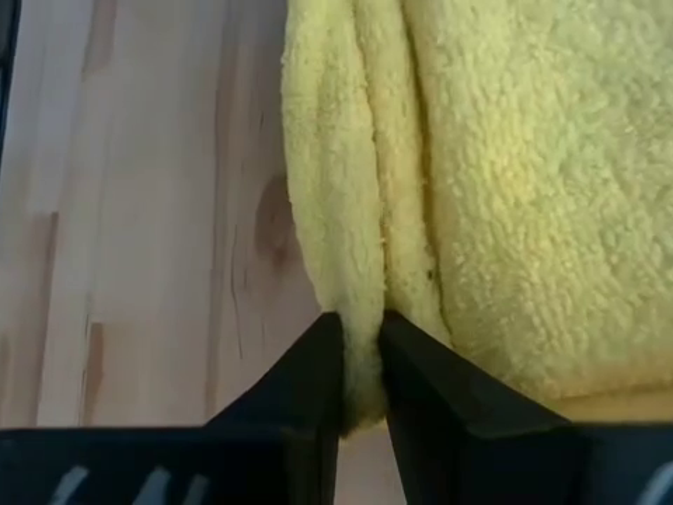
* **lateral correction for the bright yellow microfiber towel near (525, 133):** right
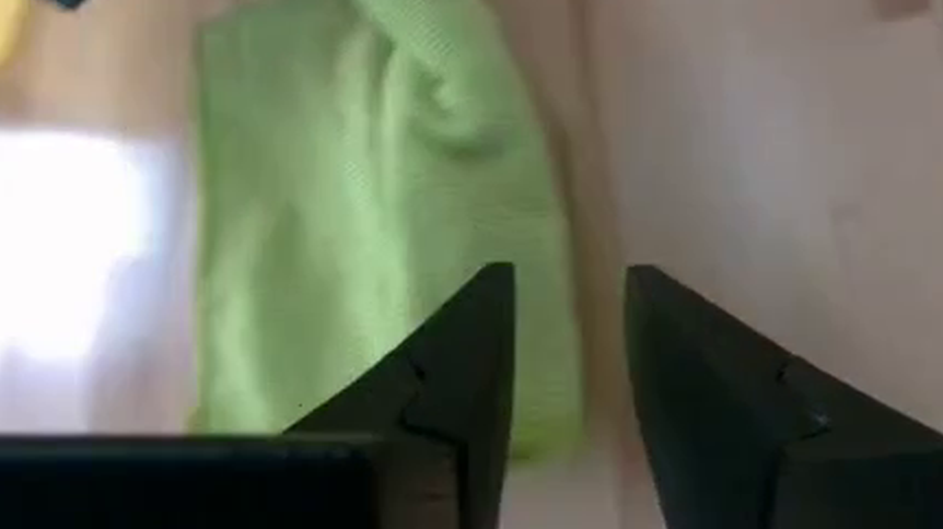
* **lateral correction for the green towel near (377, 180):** left
